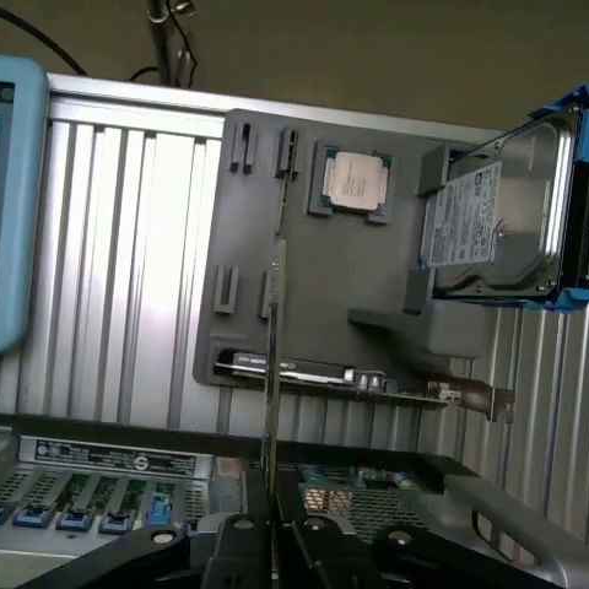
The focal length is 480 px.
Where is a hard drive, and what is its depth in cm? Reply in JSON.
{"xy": [508, 226], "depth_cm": 27.5}
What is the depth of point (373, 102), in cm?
126.7
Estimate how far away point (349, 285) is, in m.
0.381
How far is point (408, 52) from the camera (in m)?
1.277
